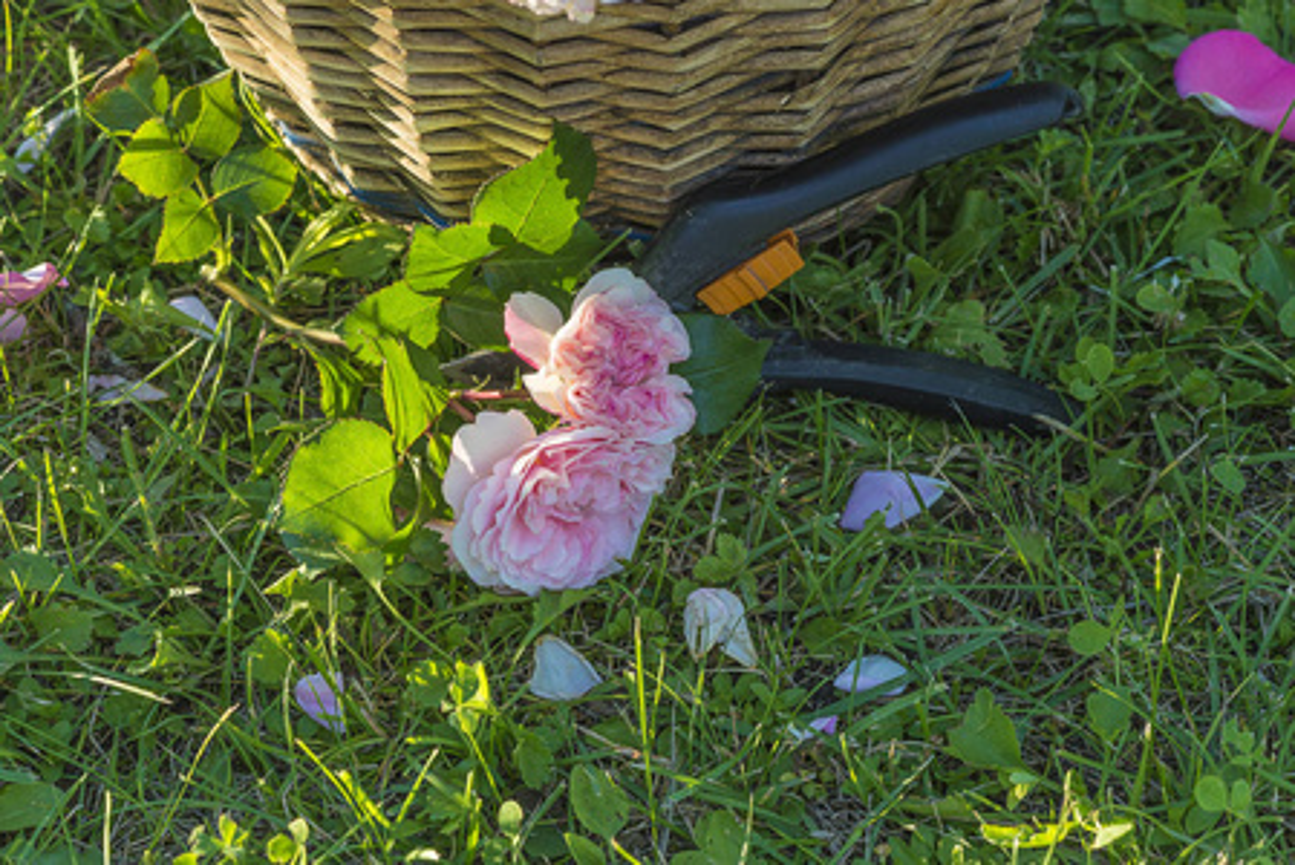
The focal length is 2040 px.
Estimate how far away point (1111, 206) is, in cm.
69.5
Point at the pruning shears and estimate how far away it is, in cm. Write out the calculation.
Location: (834, 177)
Opposite edges: (454, 361), (1077, 113)
Apparent size = √((1077 - 454)² + (361 - 113)²) = 671 px
Actual size ≈ 20.3 cm
Depth = focal length × actual size / apparent size = 2040 × 20.3 / 671 = 61.7 cm
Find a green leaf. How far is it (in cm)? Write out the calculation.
Location: (344, 488)
Opposite edges: (327, 543), (364, 422)
Apparent size = √((364 - 327)² + (543 - 422)²) = 127 px
Actual size ≈ 3.6 cm
Depth = focal length × actual size / apparent size = 2040 × 3.6 / 127 = 57.8 cm
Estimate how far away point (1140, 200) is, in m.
0.688
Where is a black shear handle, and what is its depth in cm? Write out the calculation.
Location: (840, 183)
Opposite edges: (638, 269), (1059, 85)
Apparent size = √((1059 - 638)² + (269 - 85)²) = 459 px
Actual size ≈ 13.8 cm
Depth = focal length × actual size / apparent size = 2040 × 13.8 / 459 = 61.3 cm
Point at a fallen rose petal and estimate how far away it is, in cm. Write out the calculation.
Location: (889, 497)
Opposite edges: (846, 508), (947, 485)
Apparent size = √((947 - 846)² + (508 - 485)²) = 104 px
Actual size ≈ 3.2 cm
Depth = focal length × actual size / apparent size = 2040 × 3.2 / 104 = 62.8 cm
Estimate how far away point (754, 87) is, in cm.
58.9
